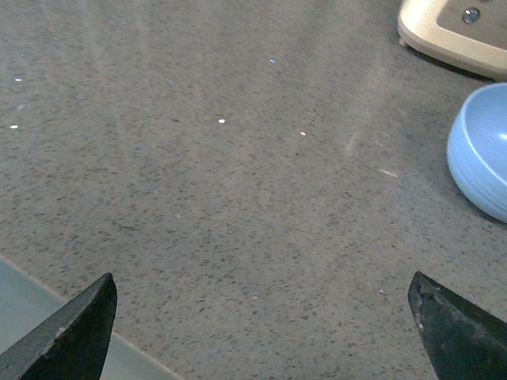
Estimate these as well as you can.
Could you estimate how far the blue bowl at x=467, y=148 is from the fingertips of the gripper?
Around 9.5 in to the blue bowl at x=467, y=148.
